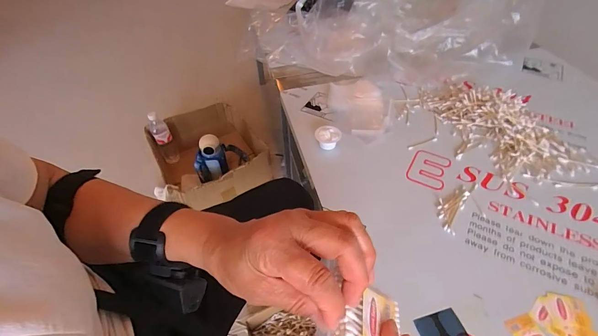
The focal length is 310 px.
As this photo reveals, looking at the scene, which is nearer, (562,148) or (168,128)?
(562,148)

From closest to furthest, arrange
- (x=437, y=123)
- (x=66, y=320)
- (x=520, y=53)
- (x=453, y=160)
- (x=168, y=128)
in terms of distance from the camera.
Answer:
(x=66, y=320), (x=453, y=160), (x=437, y=123), (x=520, y=53), (x=168, y=128)

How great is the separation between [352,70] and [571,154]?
0.501 metres

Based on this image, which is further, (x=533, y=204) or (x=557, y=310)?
(x=533, y=204)

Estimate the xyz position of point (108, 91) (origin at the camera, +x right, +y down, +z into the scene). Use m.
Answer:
(-0.949, -0.383, 1.551)

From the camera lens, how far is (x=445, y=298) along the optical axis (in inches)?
17.32

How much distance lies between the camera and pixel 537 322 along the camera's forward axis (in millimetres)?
414

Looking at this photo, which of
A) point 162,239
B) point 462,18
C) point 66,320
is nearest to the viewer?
point 66,320

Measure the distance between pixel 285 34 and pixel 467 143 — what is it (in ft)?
2.194

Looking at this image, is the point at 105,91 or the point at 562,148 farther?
the point at 105,91

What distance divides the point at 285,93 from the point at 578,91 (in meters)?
0.776

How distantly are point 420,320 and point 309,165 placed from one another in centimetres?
32.7

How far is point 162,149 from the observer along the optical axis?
118.6cm

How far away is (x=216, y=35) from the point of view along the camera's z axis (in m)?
1.342

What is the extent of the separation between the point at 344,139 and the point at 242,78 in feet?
3.068

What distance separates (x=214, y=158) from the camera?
106.5 centimetres

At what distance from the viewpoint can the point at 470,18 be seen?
0.775 meters

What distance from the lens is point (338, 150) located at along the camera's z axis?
0.648 m

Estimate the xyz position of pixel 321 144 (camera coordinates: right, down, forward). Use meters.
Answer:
(0.046, -0.047, 0.636)

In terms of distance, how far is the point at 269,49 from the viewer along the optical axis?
3.075ft

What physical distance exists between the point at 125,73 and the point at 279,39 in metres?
0.933

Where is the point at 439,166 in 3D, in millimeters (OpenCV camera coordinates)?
(274, -3, 608)

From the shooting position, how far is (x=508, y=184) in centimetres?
57.1
